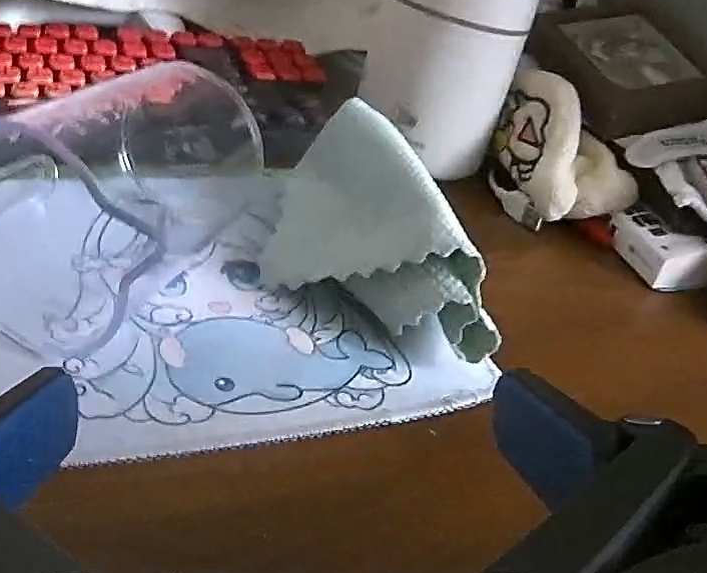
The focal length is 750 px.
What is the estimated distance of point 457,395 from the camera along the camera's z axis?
0.963 ft

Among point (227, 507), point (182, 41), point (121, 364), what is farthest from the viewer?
point (182, 41)

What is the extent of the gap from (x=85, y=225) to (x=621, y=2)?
472 millimetres

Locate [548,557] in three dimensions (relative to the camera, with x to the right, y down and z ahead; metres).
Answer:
(0.020, 0.028, 0.071)

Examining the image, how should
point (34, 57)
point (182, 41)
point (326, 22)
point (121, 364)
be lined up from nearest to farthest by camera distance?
point (121, 364), point (34, 57), point (182, 41), point (326, 22)

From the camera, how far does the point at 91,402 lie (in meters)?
0.238

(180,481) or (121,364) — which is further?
(121,364)

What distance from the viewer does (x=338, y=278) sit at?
30.3 cm

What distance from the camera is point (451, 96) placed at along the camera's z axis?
0.415 m

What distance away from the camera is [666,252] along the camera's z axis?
40.6 centimetres

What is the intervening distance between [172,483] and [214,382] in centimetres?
4.8

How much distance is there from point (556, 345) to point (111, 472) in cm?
21.3

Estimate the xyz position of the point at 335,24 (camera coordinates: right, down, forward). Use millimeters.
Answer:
(-12, -207, 563)

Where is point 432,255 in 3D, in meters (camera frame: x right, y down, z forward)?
(0.031, -0.012, 0.290)

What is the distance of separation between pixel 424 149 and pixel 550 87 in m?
0.090

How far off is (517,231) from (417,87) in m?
0.102

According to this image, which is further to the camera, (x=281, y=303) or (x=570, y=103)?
(x=570, y=103)

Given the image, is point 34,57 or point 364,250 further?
point 34,57

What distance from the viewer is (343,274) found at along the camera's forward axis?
0.303m

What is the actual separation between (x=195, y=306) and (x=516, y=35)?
9.60 inches

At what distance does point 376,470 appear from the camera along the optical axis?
9.95 inches

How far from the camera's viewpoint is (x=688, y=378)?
350mm

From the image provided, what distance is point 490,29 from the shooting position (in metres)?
0.392
